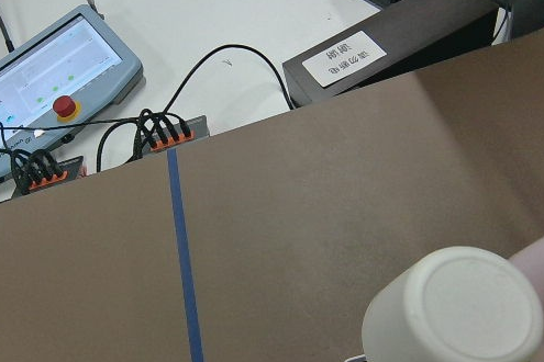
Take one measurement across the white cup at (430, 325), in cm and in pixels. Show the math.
True size ≈ 9.2 cm
Edges: (362, 345), (537, 296)
Size in pixels = √((537 - 362)² + (345 - 296)²) = 182 px
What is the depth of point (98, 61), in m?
0.747
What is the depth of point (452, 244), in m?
0.392
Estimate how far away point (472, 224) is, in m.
0.396
